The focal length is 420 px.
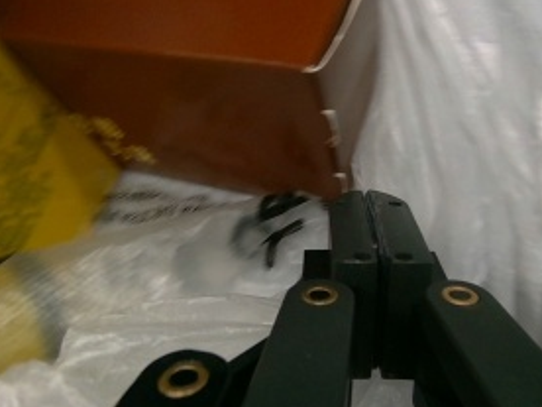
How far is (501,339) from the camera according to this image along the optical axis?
0.189ft

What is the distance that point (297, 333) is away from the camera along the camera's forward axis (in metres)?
0.063

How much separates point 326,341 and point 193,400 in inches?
0.77

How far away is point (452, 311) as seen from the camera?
0.210 ft

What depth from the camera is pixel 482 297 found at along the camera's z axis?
67 mm

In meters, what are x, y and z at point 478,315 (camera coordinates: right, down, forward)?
(0.033, 0.018, 0.063)

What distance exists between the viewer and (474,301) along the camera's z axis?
0.219ft

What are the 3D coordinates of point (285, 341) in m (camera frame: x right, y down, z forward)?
(0.002, 0.020, 0.061)

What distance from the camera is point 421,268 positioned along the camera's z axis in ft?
0.241

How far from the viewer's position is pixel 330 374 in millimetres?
54

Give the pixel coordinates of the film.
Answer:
(501, 154)

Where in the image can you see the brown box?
(156, 65)

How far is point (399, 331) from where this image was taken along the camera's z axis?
7.6 centimetres
